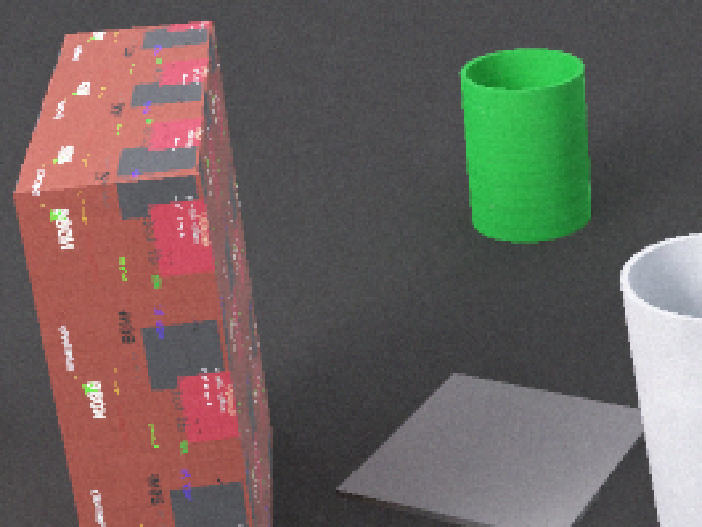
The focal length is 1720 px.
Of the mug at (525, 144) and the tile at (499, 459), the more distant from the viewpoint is the mug.
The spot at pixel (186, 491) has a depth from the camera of 63.6 centimetres.
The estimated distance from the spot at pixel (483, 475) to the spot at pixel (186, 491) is 16.8 centimetres.
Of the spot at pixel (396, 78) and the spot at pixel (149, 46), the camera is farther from the spot at pixel (396, 78).
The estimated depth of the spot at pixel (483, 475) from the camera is 75.7 centimetres.
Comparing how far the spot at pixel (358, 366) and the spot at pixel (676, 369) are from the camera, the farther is the spot at pixel (358, 366).
